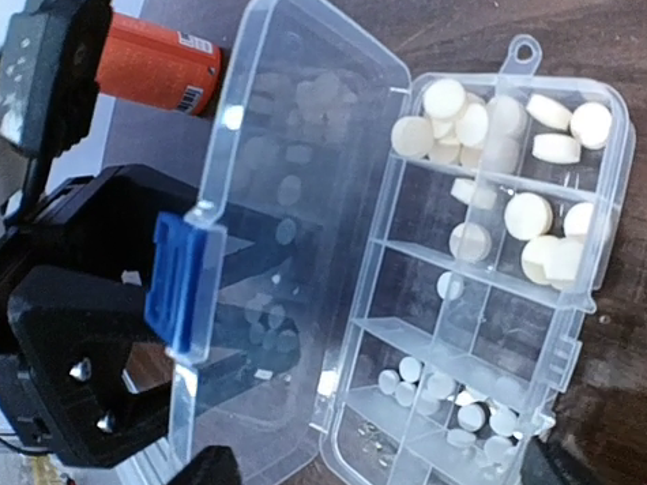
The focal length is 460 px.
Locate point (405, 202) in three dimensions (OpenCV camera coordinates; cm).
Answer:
(2.5, -1.3, 14.3)

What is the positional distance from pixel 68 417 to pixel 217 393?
51 mm

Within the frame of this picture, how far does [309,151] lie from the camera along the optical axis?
4.26 inches

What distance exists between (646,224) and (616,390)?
0.040m

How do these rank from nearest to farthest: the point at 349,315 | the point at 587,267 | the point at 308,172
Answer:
the point at 587,267, the point at 308,172, the point at 349,315

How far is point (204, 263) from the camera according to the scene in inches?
3.58

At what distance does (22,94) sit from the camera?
108mm

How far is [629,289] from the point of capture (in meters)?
0.091

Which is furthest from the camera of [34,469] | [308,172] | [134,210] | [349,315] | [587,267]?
[34,469]

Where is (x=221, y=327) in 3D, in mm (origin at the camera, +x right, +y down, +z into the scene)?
(-22, 19, 99)

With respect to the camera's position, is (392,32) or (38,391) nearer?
(38,391)

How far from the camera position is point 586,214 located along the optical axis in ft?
0.310

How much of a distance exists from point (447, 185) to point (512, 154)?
25 mm

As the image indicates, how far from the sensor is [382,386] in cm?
14.3

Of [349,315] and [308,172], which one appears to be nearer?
[308,172]

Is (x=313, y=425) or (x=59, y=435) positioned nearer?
(x=59, y=435)

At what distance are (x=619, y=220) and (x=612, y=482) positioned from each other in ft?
0.215

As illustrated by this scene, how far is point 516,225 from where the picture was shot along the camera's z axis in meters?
0.109

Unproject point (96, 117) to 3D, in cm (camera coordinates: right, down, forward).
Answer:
(-33.7, -17.7, 60.8)

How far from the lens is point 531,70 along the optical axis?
11.6 centimetres

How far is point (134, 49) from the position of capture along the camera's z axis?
0.246 m

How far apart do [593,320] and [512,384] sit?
0.087 ft

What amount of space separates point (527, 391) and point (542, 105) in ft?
0.234
